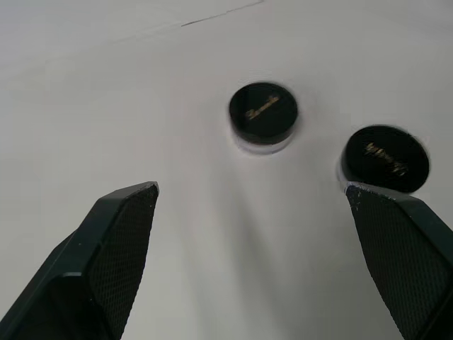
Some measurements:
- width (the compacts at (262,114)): 4.9 cm
